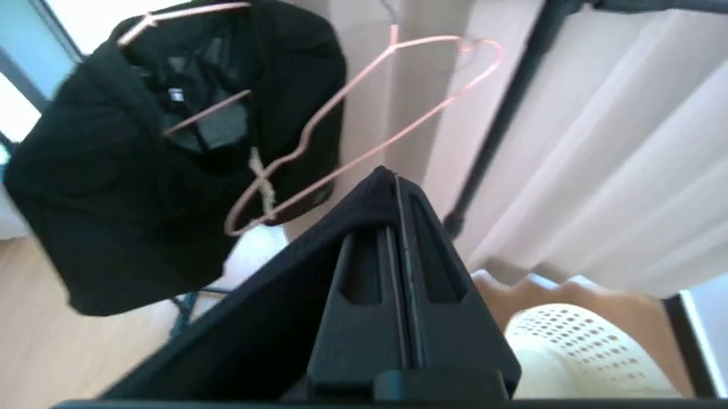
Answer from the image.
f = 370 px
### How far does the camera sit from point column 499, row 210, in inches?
That's 38.1 in.

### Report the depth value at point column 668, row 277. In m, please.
The depth is 1.204 m.

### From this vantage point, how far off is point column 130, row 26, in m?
Somewhere near 0.372 m.

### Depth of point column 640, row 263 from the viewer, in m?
Roughly 1.154 m from the viewpoint.

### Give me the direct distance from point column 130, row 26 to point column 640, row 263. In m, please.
About 1.422 m apart.

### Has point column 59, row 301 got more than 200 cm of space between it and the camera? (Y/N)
N

